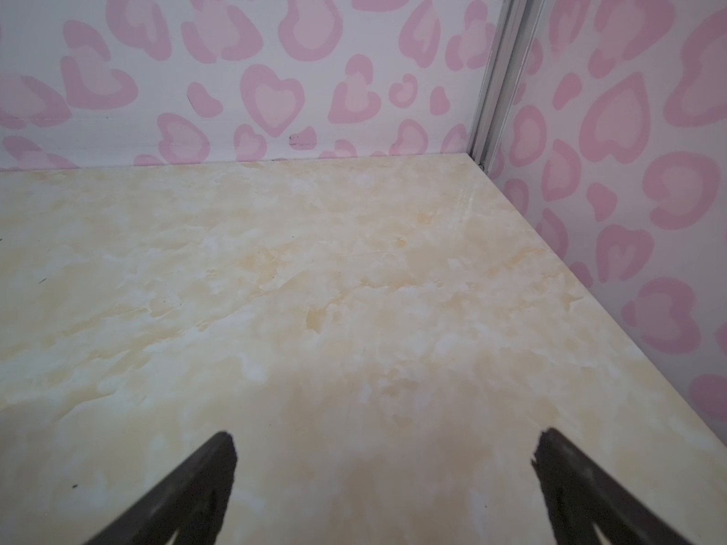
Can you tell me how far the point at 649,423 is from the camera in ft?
0.601

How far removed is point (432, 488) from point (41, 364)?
24.8 cm

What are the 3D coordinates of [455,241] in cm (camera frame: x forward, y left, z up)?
(30.2, -9.4, 2.9)

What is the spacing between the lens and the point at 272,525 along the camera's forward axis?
0.151 metres

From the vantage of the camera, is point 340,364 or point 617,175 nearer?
point 340,364

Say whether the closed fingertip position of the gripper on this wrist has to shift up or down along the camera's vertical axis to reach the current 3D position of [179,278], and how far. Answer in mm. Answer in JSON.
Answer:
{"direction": "up", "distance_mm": 46}

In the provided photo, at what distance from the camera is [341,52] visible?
36.6 centimetres

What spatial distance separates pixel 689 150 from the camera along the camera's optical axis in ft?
0.738

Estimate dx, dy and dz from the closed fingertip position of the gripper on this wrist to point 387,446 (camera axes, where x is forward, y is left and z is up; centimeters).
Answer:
(8.0, -0.9, -4.3)

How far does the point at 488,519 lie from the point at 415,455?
45 mm

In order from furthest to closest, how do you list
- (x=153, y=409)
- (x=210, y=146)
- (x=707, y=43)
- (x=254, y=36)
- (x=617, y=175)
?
1. (x=210, y=146)
2. (x=254, y=36)
3. (x=617, y=175)
4. (x=707, y=43)
5. (x=153, y=409)

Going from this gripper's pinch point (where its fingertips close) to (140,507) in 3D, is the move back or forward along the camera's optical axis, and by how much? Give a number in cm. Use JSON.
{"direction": "back", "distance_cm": 2.5}

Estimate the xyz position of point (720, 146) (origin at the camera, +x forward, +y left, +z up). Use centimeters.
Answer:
(20.7, -26.4, 8.7)

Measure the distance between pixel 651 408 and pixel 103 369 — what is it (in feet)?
1.170

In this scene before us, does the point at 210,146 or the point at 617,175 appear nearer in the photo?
the point at 617,175

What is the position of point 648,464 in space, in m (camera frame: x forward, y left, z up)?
(0.168, -0.168, -0.106)

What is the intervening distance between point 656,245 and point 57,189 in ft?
1.911

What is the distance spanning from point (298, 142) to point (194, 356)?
1.006 feet

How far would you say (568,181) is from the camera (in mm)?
335

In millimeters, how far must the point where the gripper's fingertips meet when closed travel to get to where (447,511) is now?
96

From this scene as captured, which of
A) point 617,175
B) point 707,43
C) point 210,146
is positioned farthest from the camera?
point 210,146

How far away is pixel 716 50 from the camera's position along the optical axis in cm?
20.4

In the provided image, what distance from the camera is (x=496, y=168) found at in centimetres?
45.0

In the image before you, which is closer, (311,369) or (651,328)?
(311,369)

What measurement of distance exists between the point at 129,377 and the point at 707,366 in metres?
0.423

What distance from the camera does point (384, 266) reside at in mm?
275

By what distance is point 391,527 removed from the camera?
0.150 meters
